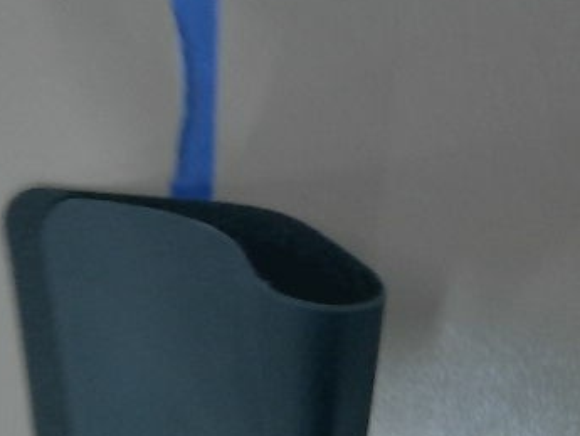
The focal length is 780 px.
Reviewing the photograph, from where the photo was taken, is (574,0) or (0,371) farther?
(0,371)

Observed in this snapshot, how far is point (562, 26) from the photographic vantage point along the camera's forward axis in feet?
0.457

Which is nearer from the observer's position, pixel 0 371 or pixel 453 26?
pixel 453 26

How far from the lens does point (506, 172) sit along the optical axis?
150mm

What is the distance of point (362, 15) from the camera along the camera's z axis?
146 millimetres

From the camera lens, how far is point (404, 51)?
146 millimetres

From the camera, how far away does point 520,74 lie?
14.3cm

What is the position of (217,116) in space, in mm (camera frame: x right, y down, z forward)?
(-15, -21, 158)

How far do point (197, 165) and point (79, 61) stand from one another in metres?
0.033

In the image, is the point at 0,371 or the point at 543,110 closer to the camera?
the point at 543,110

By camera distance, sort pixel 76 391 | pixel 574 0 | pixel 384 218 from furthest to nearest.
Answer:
1. pixel 76 391
2. pixel 384 218
3. pixel 574 0

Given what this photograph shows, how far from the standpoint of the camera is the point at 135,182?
167 mm

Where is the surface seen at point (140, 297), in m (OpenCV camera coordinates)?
(-0.033, 0.018, 0.171)

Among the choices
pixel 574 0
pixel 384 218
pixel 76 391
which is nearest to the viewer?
pixel 574 0

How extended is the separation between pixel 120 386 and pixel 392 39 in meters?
0.100

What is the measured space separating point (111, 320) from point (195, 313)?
2.3 cm

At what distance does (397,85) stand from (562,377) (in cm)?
6.9

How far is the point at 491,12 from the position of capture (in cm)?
14.1

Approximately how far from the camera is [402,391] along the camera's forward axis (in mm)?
169

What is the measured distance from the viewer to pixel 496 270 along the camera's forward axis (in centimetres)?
15.6

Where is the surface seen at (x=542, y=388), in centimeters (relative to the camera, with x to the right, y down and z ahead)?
(5.2, 3.5, 16.3)

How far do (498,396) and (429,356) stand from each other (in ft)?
0.055

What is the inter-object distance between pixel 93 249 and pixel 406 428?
80 mm
